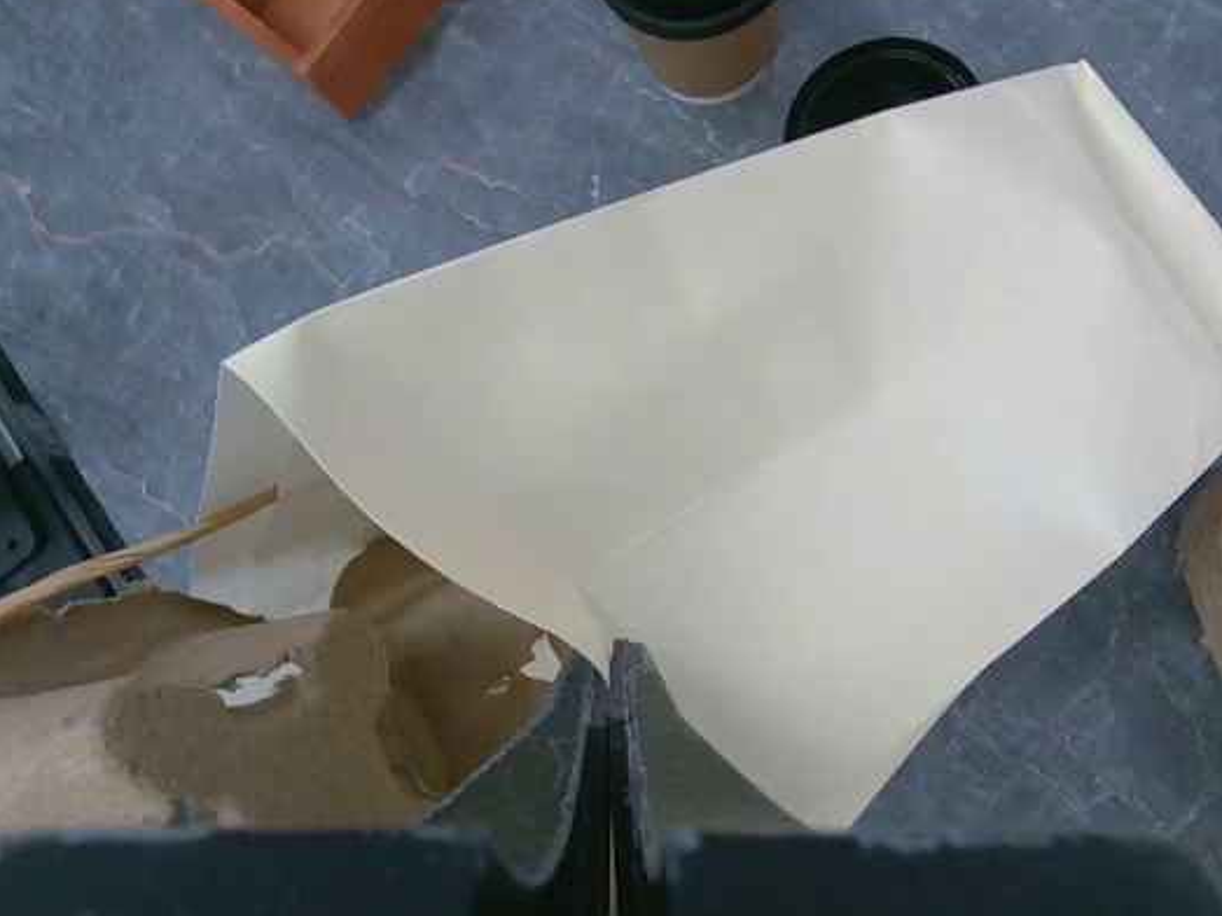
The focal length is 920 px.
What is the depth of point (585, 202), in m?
0.462
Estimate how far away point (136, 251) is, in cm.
50.3
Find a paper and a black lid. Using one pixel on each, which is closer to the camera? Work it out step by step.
Paper: pixel (802, 419), depth ~ 18.8 cm
Black lid: pixel (891, 73), depth ~ 41.3 cm
Depths: 18.8 < 41.3
Answer: paper
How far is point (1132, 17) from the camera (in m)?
0.421
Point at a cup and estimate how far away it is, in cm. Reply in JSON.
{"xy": [704, 26], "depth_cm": 36.2}
